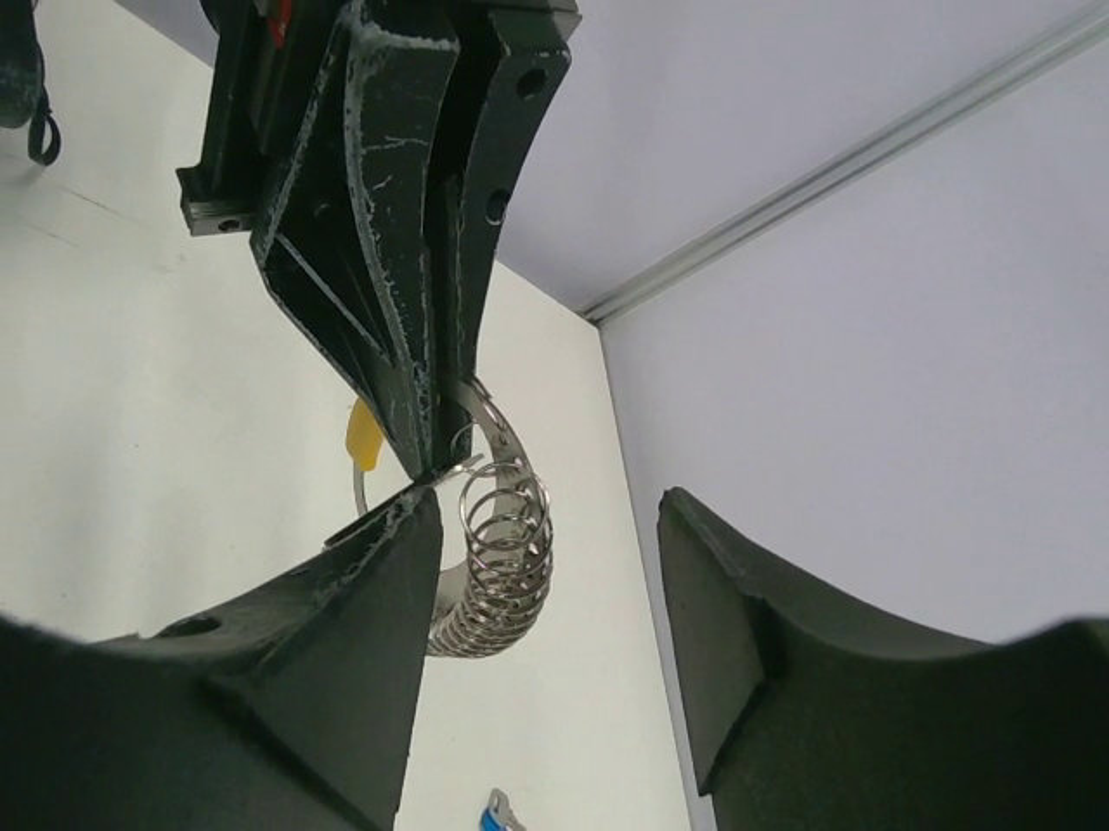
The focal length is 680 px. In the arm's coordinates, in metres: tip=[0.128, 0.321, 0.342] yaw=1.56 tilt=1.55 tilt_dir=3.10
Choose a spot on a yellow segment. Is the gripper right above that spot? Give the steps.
Yellow segment: pixel (364, 437)
Going straight down, the gripper lands at: (28, 727)
Gap right in the image ≈ 0.006 m
Gap up in the image ≈ 0.065 m
Image right, in the arm's axes = (cos(yaw), sin(yaw)) = (cos(1.56), sin(1.56)) = (0.011, 1.000)
Image up, in the arm's axes = (-sin(yaw), cos(yaw)) = (-1.000, 0.011)
Move = gap right × image right + gap up × image up = 0.006 × (0.011, 1.000) + 0.065 × (-1.000, 0.011) = (-0.065, 0.007) m
Goal = tip + move = (0.128, 0.321) + (-0.065, 0.007) = (0.063, 0.328) m
Distance to move = √((-0.065)² + 0.007²) = 0.065 m
Lined up (within 0.02 m)? 0.065 ≥ 0.02, so no
